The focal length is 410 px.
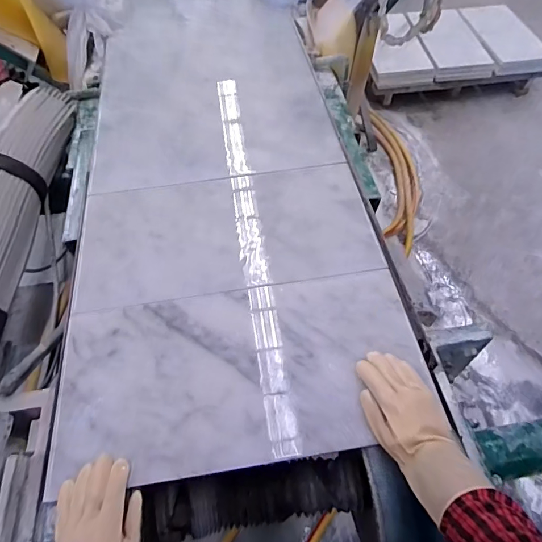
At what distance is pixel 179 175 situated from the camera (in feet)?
3.114

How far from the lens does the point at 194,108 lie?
43.49 inches

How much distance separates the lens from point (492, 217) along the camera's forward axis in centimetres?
194.9

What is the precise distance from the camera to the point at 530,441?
708mm

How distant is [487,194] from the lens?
2.031 meters

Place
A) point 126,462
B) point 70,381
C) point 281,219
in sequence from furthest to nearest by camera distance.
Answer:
1. point 281,219
2. point 70,381
3. point 126,462

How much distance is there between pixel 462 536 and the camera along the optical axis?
41.3 centimetres

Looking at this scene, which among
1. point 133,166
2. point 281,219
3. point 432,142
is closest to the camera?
point 281,219

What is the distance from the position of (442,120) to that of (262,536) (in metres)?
2.158

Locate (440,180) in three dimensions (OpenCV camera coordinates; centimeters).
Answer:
(84.6, -45.3, 203.7)

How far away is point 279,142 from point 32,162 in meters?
0.656

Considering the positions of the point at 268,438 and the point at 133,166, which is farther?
the point at 133,166

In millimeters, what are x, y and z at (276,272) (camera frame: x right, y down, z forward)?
(12, 4, 789)

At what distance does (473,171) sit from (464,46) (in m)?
0.762

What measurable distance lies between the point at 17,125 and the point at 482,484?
128.9cm

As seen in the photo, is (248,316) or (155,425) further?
(248,316)

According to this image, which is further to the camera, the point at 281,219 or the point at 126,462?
the point at 281,219

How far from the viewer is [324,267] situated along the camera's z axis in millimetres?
799

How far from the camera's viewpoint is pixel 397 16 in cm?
243.9

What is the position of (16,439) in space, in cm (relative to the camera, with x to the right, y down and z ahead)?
(-41.2, 27.3, 65.9)

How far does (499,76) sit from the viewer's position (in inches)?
89.62

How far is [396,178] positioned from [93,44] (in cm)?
140.1

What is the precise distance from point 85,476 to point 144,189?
0.591m
